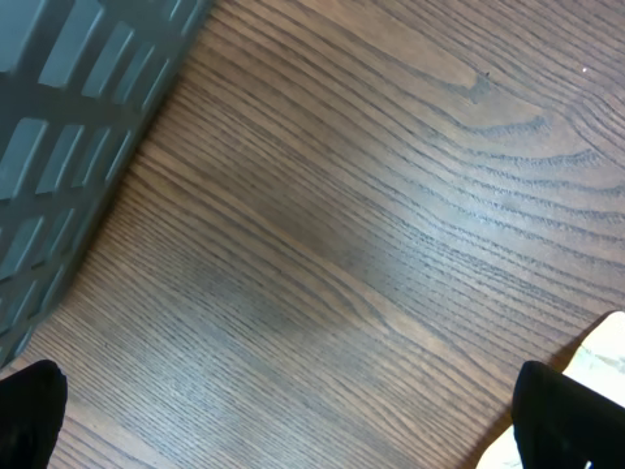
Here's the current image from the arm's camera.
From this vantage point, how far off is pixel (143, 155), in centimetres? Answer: 23.2
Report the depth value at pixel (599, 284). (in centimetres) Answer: 23.1
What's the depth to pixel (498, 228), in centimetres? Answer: 23.0
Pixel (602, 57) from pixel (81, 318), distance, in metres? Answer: 0.315
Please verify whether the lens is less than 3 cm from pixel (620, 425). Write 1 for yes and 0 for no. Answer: 0
